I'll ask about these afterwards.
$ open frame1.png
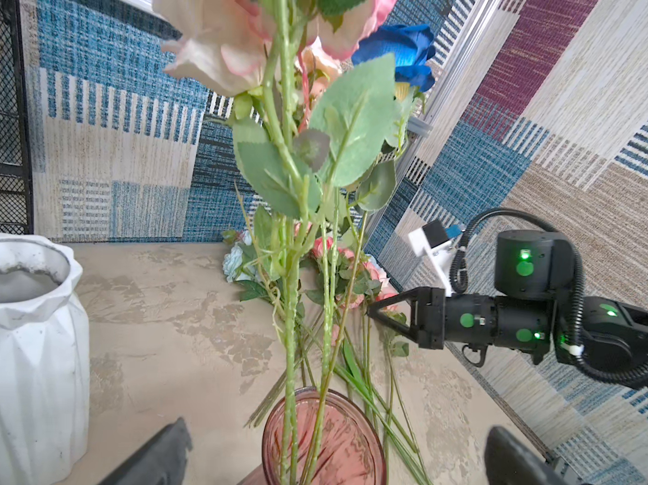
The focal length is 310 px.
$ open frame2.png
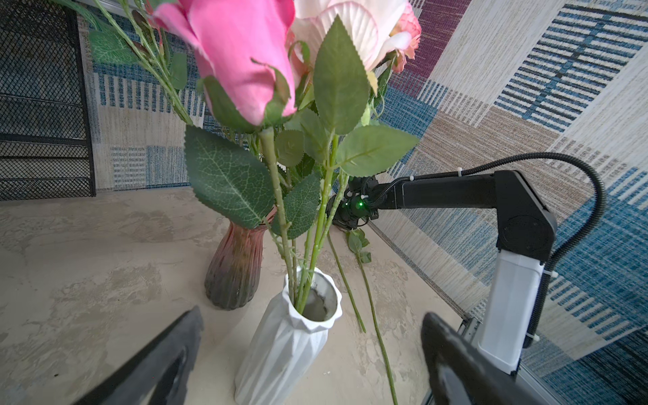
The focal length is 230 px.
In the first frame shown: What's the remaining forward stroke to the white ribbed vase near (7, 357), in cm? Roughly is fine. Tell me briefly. That'd be 9 cm.
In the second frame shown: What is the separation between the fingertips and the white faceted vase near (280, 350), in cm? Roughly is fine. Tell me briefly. Distance is 19 cm.
